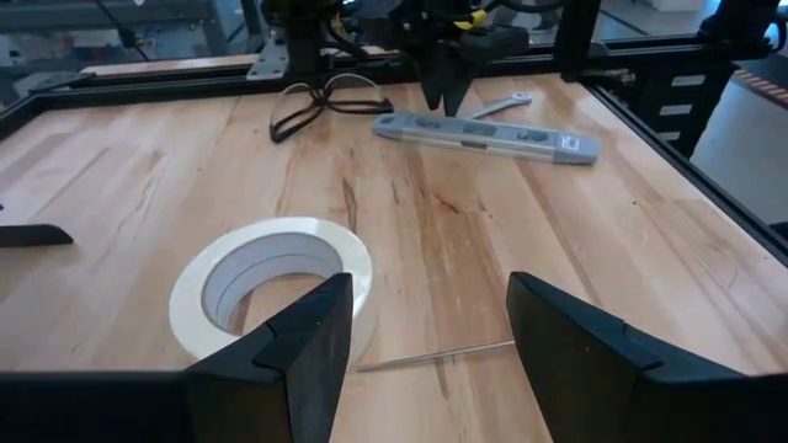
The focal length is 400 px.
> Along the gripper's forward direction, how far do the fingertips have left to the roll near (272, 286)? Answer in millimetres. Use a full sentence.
Along the tool axis, the roll near (272, 286) sits beyond the tool tip by 147 mm.
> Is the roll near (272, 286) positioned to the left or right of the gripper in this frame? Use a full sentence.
Aligning the TCP with the roll near (272, 286) requires a shift to the left.
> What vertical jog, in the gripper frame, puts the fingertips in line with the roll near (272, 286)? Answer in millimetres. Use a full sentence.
The gripper's vertical error to the roll near (272, 286), expressed in its own frame, is 78 mm down.
